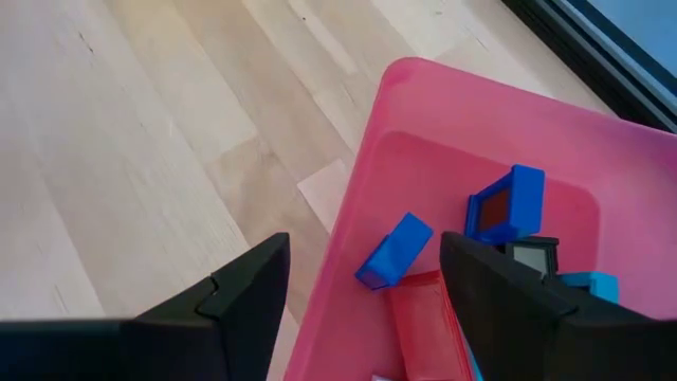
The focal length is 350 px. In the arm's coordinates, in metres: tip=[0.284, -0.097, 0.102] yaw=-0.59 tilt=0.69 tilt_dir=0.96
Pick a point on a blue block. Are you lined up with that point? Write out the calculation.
Blue block: at (382, 271)
Where the gripper would land if it went straight down: (349, 278)
Offset right in the picture: about 0.012 m
Offset up in the picture: about -0.002 m
Picture right, in the arm's axes = (cos(yaw), sin(yaw)) = (cos(-0.59), sin(-0.59)) = (0.831, -0.556)
Picture up, in the arm's axes = (-sin(yaw), cos(yaw)) = (0.556, 0.831)
Move = offset right * picture right + offset up * picture up = 0.012 * (0.831, -0.556) + (-0.002) * (0.556, 0.831) = (0.009, -0.008) m
Target = tip + move = (0.284, -0.097) + (0.009, -0.008) = (0.293, -0.105) m
Distance to move = sqrt(0.009^2 + (-0.008)^2) = 0.012 m
Lined up (within 0.02 m)? 0.012 < 0.02, so yes
